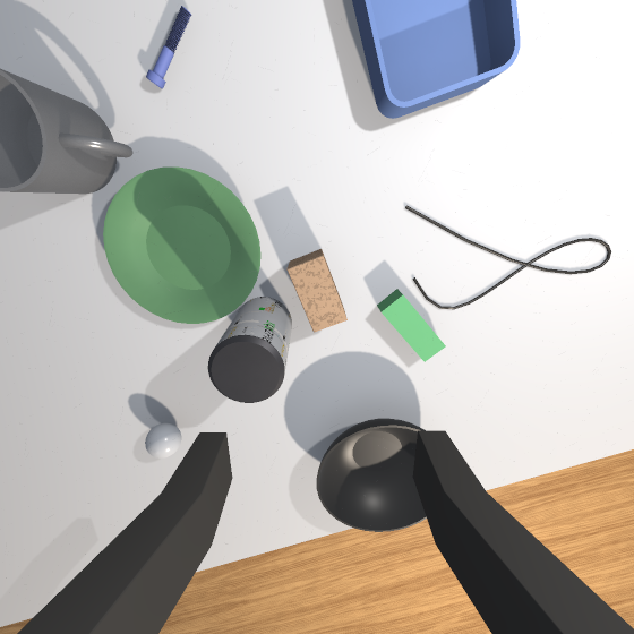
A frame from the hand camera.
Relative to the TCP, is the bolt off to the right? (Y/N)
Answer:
N.
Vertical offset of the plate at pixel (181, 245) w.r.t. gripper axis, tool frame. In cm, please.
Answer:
3.3 up
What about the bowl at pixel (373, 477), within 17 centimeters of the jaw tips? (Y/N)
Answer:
N.
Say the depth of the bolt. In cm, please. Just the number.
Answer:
29.1
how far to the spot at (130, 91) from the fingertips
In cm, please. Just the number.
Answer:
37.6
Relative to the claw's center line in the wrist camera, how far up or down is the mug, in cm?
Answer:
12.1 up
